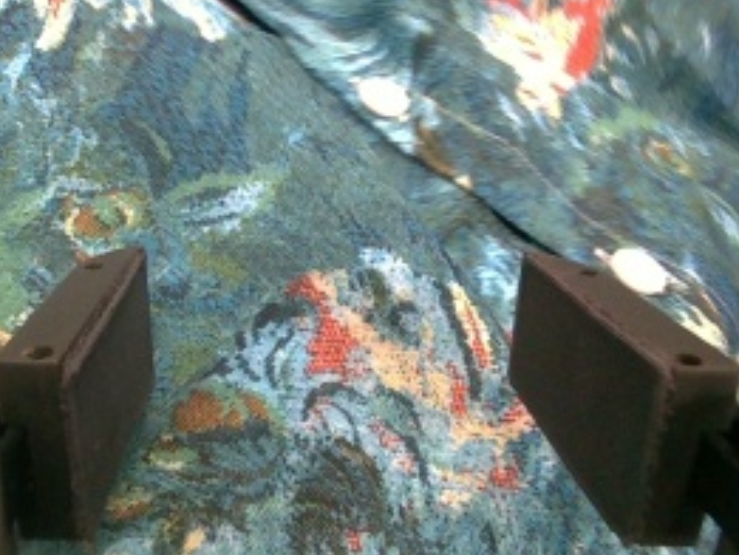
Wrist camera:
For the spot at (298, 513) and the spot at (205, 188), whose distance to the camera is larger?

The spot at (205, 188).

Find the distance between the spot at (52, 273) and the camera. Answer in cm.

11 cm.

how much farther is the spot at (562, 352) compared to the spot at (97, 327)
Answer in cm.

2 cm.

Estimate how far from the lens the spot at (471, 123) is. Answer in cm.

18 cm.

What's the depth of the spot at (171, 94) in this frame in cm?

14 cm.

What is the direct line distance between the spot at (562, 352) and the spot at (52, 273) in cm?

9 cm.

